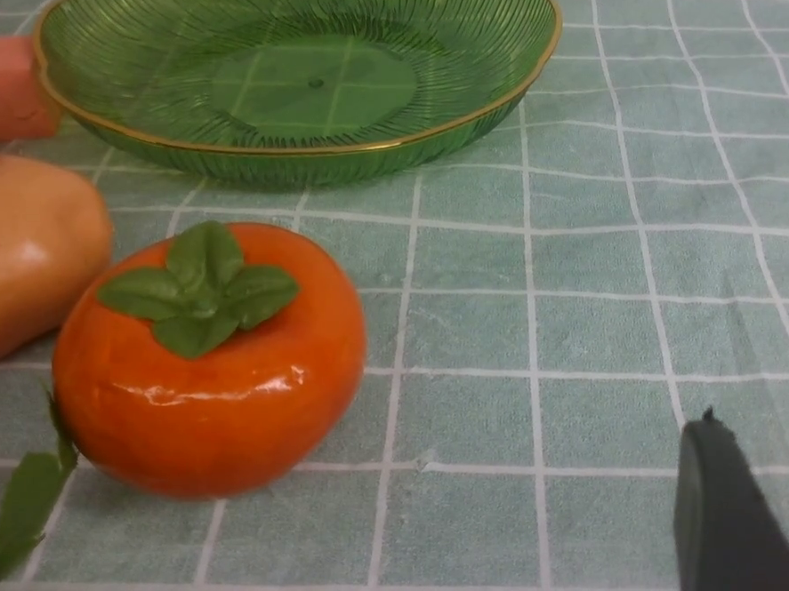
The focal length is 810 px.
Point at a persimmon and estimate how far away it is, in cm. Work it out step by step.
Position in the image: (207, 358)
Edges: (70, 434), (356, 291)
Size in pixels = √((356 − 70)² + (434 − 291)²) = 320 px
Actual size ≈ 8.7 cm
Depth = focal length × actual size / size in pixels = 810 × 8.7 / 320 = 22.0 cm
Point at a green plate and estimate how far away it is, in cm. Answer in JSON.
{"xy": [267, 67], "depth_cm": 44.1}
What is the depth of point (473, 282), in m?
0.320
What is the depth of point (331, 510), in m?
0.244
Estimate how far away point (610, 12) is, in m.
0.503
